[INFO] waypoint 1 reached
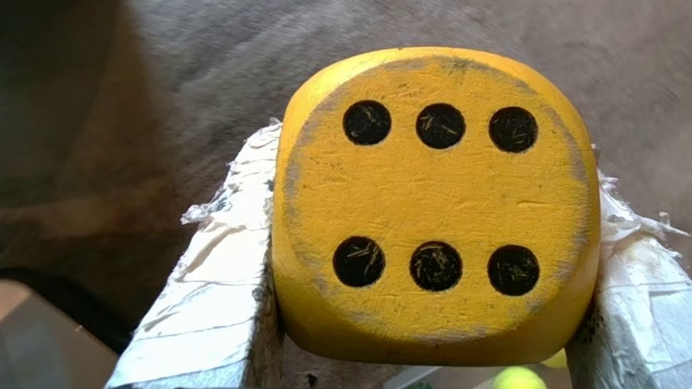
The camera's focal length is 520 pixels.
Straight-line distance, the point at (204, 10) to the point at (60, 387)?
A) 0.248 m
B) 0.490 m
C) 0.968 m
B
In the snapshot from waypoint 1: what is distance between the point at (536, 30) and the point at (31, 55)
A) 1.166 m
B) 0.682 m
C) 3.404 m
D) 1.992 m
B
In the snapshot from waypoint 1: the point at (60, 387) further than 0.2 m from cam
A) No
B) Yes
B
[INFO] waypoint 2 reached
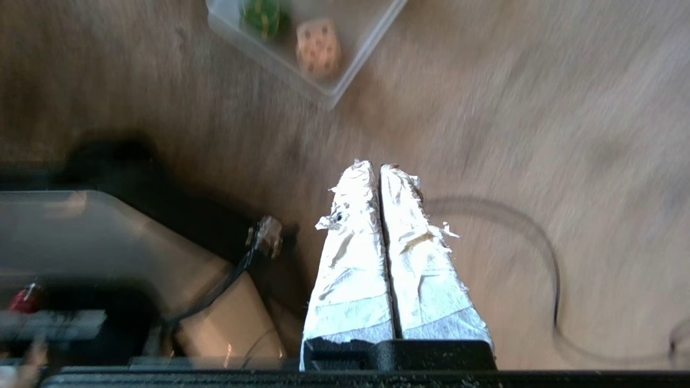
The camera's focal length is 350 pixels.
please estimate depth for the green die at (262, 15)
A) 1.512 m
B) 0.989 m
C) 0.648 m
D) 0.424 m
D
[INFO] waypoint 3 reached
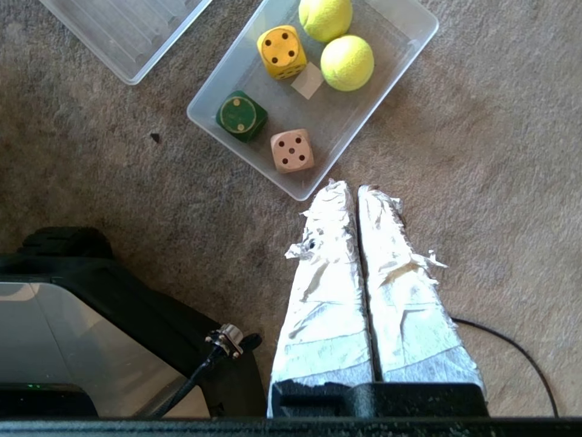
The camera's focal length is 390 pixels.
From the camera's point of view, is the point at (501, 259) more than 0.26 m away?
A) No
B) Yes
B
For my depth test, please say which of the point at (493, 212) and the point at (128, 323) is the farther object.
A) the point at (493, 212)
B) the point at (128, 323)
A
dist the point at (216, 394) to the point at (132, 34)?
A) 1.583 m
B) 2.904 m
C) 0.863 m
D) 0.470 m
D
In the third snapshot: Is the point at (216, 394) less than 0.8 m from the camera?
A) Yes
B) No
A
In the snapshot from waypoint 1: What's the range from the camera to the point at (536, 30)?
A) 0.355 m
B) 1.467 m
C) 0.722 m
C
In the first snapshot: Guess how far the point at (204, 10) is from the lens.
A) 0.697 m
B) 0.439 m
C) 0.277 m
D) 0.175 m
A
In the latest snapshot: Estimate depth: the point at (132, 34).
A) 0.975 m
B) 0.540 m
B
